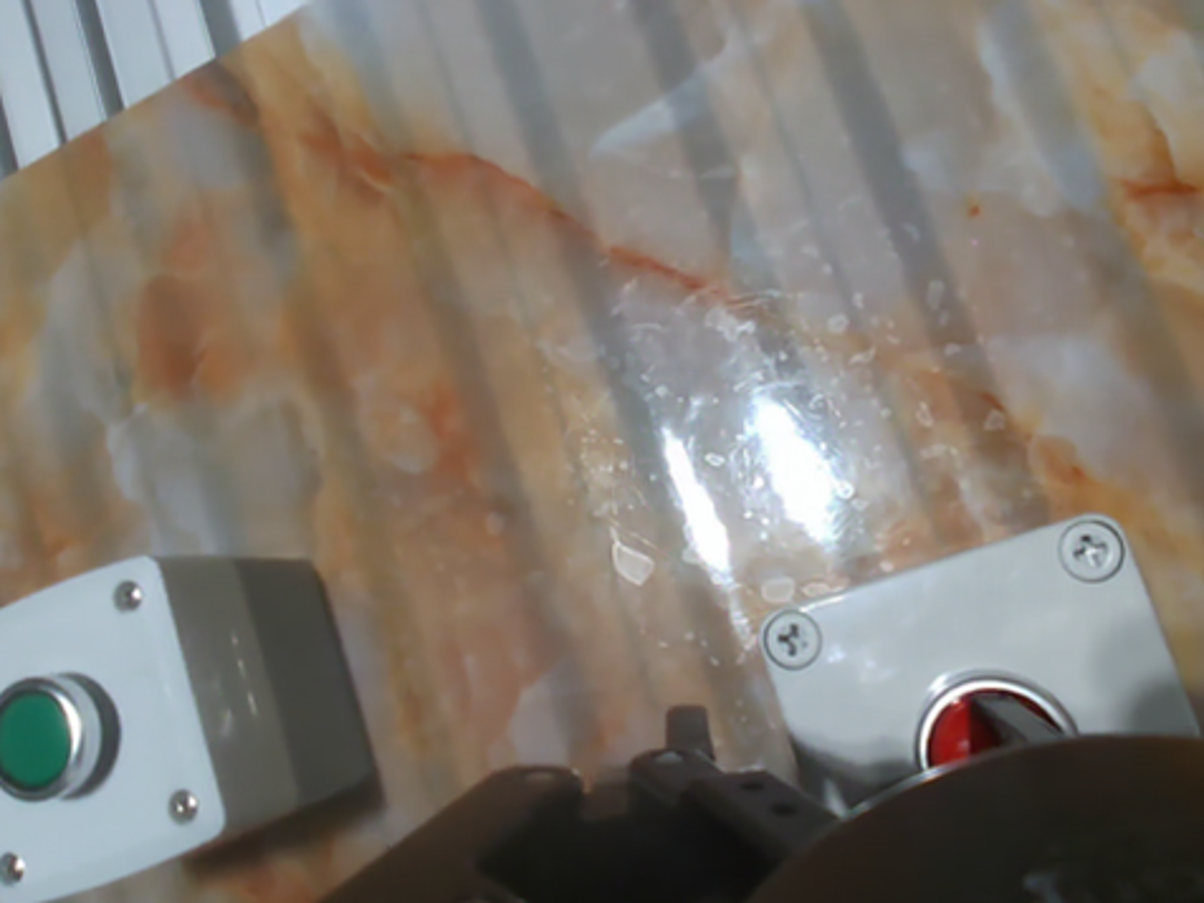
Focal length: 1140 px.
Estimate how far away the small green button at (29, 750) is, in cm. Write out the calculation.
Physical span ~ 2.4 cm
Opposite edges: (29, 689), (29, 792)
Apparent span = 792 - 689 = 103 px
Depth = focal length * physical span / apparent span = 1140 * 2.4 / 103 = 26.6 cm
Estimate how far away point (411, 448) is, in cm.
34.9
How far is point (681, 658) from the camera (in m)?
0.323
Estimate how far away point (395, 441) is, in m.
0.351
